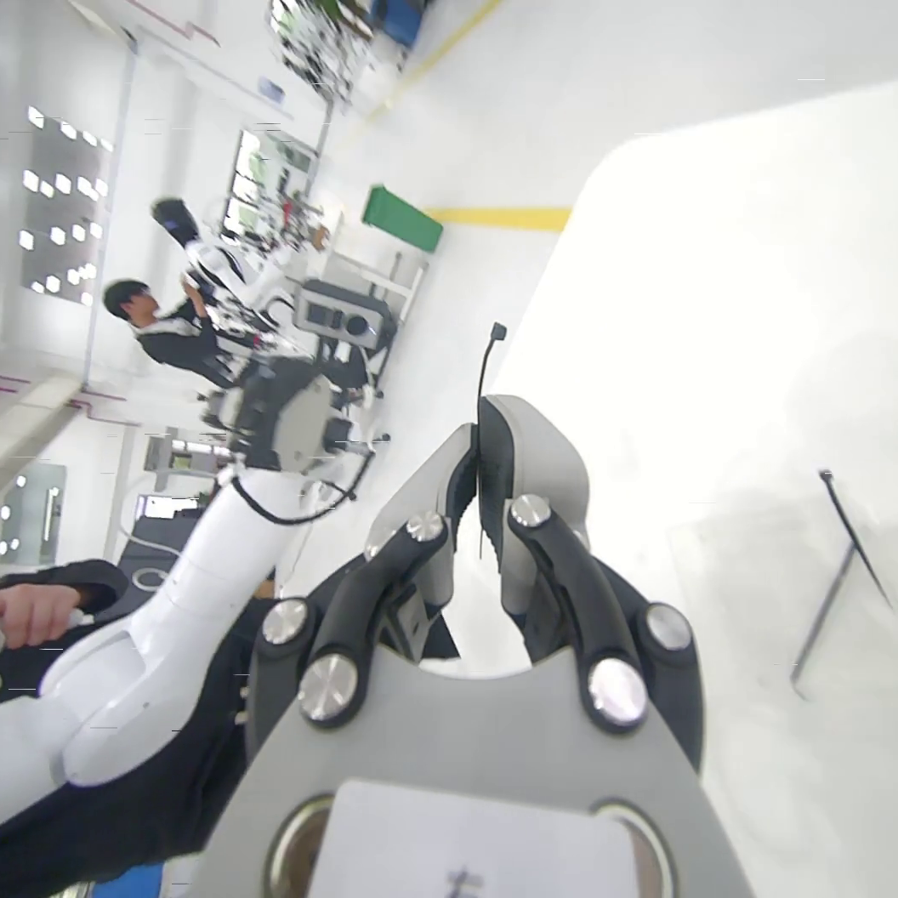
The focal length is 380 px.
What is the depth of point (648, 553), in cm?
29.3
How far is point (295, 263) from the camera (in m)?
2.53
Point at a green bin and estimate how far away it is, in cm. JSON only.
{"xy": [385, 210], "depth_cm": 231.6}
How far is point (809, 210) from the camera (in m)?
0.26
